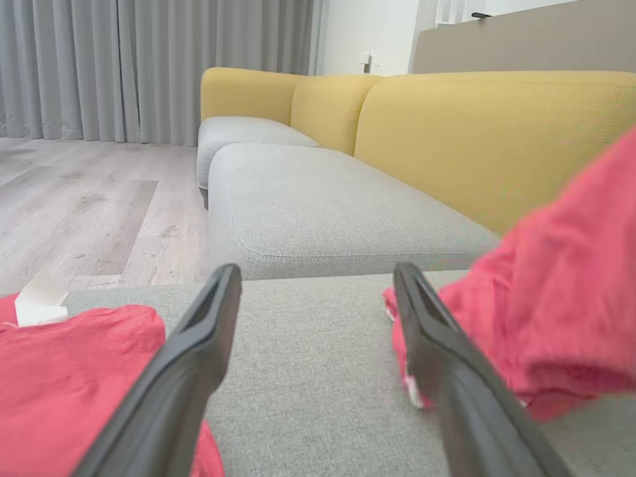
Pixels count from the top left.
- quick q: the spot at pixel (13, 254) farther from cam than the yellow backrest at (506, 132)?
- yes
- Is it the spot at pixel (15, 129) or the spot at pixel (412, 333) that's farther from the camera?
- the spot at pixel (15, 129)
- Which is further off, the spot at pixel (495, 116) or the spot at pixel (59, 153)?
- the spot at pixel (59, 153)
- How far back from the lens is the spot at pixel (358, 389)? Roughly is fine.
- approx. 27 centimeters
